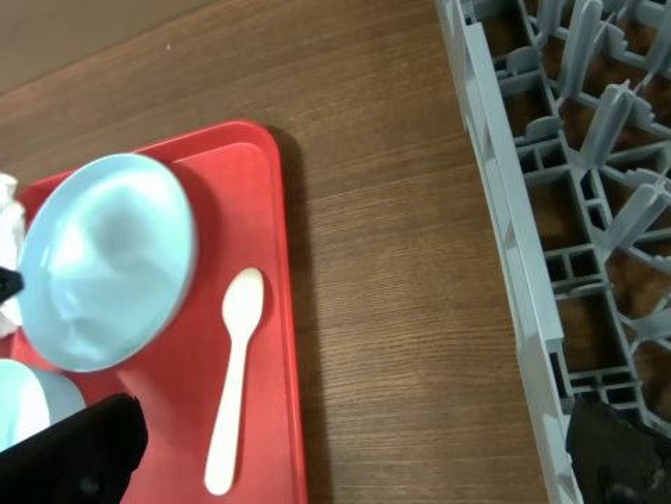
Q1. From this vantage point, how far off is the spot at (345,52) in cm?
A1. Roughly 37.1 cm

Q2. Between the spot at (347,284) and the spot at (663,367), what's closest to the camera?
A2. The spot at (663,367)

Q3. Can you measure the spot at (663,367) to the spot at (181,227) in cm?
A3. Roughly 34.5 cm

Q4. The spot at (181,227) is how far from the camera in cm?
A4. Roughly 37.5 cm

Q5. Is the spot at (37,181) at less than 100 cm from the camera?
A5. Yes

